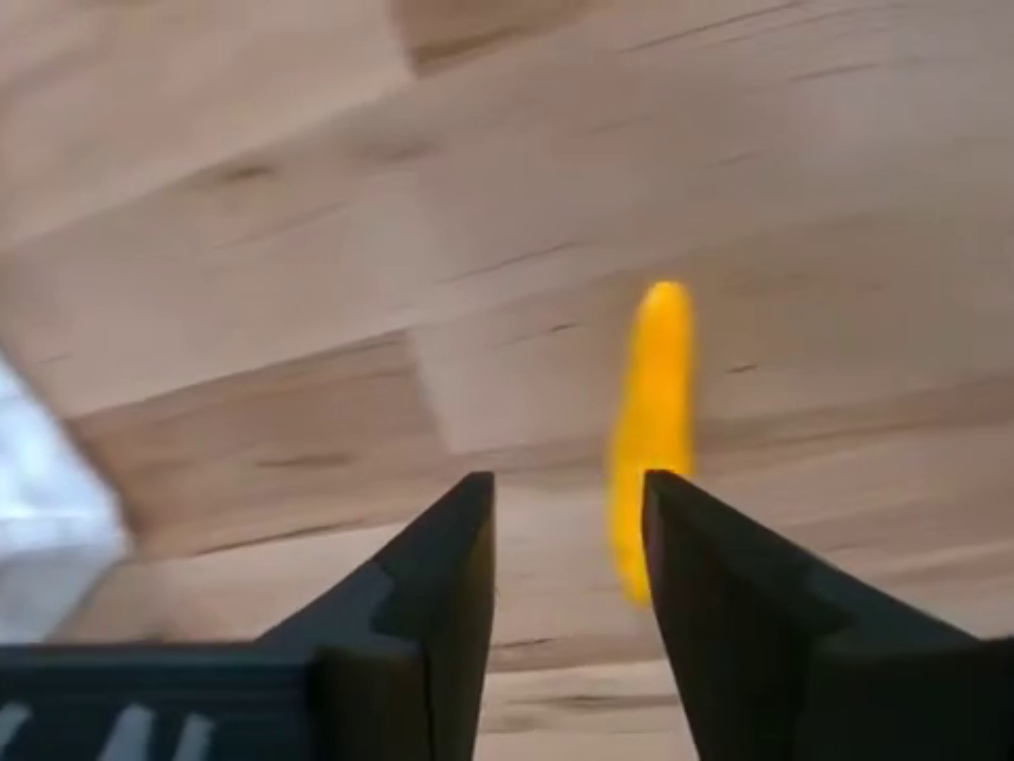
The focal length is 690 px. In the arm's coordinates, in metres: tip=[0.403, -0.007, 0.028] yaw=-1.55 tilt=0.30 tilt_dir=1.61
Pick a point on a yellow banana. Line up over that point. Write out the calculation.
Yellow banana: pixel (649, 432)
Where the gripper would land: (615, 420)
Gap right in the image ≈ 0.007 m
Gap up in the image ≈ 0.000 m
Image right, in the arm's axes = (cos(yaw), sin(yaw)) = (cos(-1.55), sin(-1.55)) = (0.021, -1.000)
Image up, in the arm's axes = (-sin(yaw), cos(yaw)) = (1.000, 0.021)
Move = gap right × image right + gap up × image up = 0.007 × (0.021, -1.000) + 0.000 × (1.000, 0.021) = (0.000, -0.007) m
Target = tip + move = (0.403, -0.007) + (0.000, -0.007) = (0.403, -0.014) m
Distance to move = √(0.000² + (-0.007)²) = 0.007 m
Already lined up (within 0.02 m)? 0.007 < 0.02, so yes
